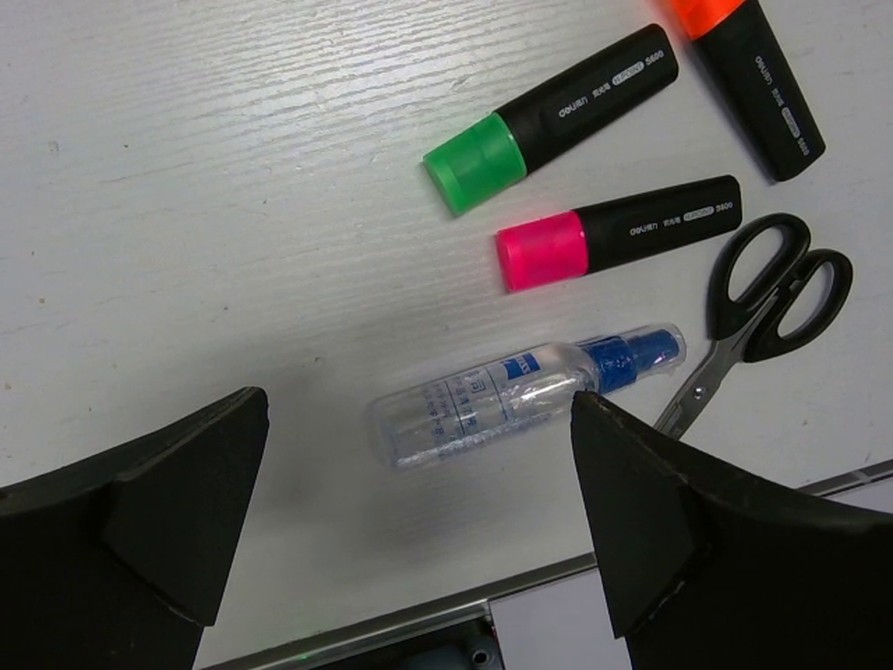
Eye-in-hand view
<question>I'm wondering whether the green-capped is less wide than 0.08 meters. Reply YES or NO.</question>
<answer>YES</answer>
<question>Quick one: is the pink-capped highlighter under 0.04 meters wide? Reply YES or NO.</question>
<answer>YES</answer>
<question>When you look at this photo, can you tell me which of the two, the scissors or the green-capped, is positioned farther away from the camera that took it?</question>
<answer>It's the scissors.</answer>
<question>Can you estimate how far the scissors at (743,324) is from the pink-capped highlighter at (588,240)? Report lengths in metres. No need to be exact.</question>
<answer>Roughly 0.09 meters.</answer>
